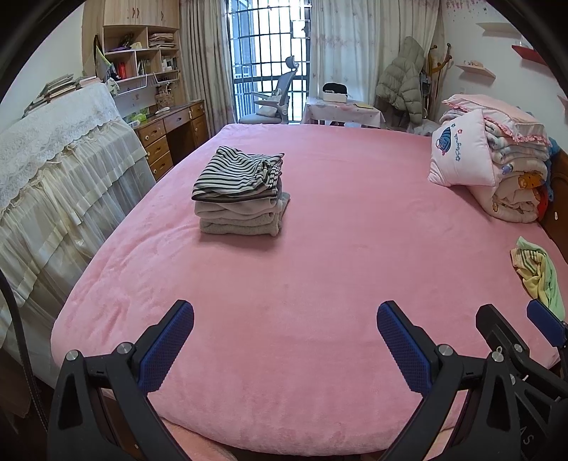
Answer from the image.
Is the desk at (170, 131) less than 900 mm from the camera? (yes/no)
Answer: No.
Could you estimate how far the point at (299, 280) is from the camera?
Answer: Looking through the camera, the point at (299, 280) is about 480 mm away.
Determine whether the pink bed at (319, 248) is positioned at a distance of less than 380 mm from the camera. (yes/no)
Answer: No.
